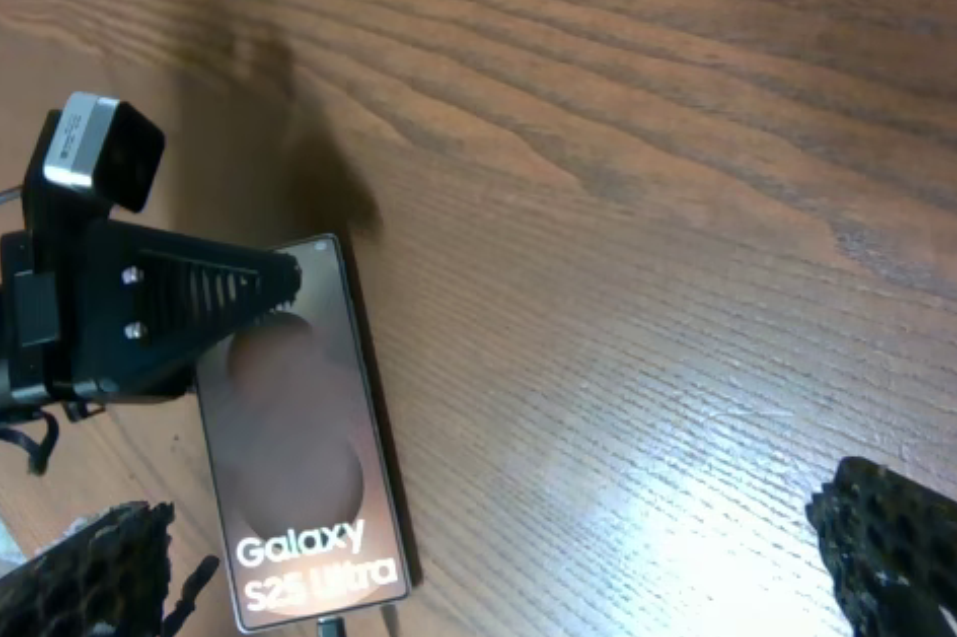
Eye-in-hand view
- forward distance from the fingertips along the gripper's pointing direction to the phone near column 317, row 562: 13.9 cm.
- lateral correction for the phone: Left: 6.7 cm.
